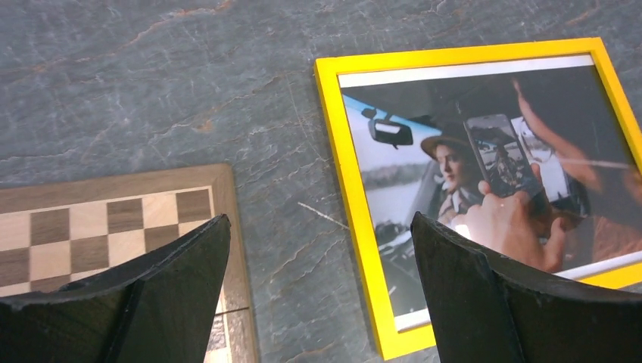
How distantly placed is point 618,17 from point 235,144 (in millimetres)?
638

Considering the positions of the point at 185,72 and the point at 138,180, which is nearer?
the point at 138,180

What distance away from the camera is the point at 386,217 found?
36.4 cm

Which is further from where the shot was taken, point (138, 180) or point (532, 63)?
point (532, 63)

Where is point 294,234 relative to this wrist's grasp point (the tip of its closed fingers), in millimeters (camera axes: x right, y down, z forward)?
(-33, 37, 203)

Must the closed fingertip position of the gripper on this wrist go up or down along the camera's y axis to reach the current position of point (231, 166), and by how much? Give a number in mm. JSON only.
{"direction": "up", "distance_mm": 35}

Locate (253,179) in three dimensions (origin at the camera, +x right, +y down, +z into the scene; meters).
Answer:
(-0.080, -0.004, 0.358)

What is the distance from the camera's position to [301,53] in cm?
40.6

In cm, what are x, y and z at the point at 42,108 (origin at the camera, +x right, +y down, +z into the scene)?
(-29.4, -7.7, 33.6)

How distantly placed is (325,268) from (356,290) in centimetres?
4.1

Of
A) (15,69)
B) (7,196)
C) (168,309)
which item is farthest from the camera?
(15,69)

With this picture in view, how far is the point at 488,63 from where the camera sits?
443mm

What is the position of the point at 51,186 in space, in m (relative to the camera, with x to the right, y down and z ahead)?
(-0.253, 0.003, 0.299)

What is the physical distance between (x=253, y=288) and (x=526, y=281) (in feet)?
0.968

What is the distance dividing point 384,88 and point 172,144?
0.254m

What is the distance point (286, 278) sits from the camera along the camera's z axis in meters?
0.340

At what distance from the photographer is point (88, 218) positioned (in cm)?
29.8

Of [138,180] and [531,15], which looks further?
[531,15]

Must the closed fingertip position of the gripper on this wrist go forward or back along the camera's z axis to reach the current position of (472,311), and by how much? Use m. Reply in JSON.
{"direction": "back", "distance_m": 0.058}

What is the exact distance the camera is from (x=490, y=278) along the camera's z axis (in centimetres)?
8.1

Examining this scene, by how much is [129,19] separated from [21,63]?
0.117m

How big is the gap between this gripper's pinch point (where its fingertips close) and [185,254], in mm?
64

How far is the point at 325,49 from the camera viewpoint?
413mm

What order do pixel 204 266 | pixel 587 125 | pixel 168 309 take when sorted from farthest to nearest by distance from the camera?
1. pixel 587 125
2. pixel 204 266
3. pixel 168 309

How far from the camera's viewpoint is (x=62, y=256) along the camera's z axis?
0.287 meters

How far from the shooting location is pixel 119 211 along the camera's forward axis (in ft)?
0.997

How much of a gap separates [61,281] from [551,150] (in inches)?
22.13
